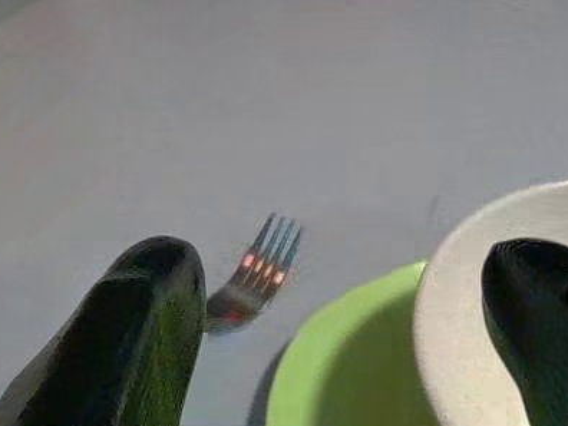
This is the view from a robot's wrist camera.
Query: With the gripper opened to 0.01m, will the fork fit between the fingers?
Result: no
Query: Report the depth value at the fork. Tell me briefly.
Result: Approximately 0.268m.
